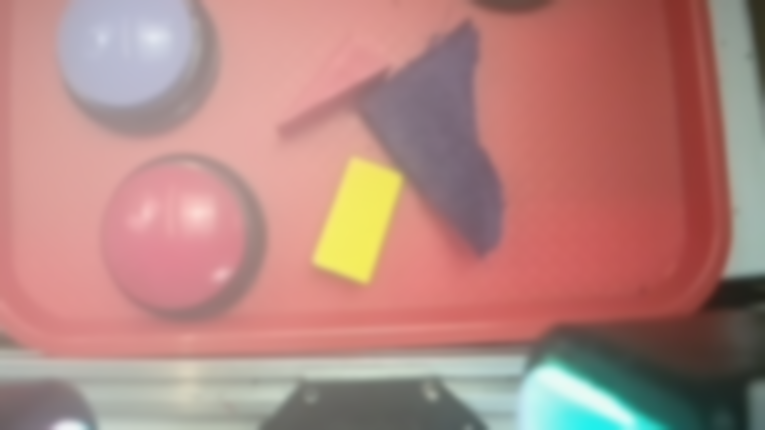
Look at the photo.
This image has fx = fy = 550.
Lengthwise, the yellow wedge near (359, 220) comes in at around 6 centimetres.
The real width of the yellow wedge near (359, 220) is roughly 3 centimetres.
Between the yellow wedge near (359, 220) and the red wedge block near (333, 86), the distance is 7 centimetres.
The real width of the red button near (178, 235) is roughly 7 centimetres.
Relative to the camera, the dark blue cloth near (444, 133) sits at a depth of 28 centimetres.
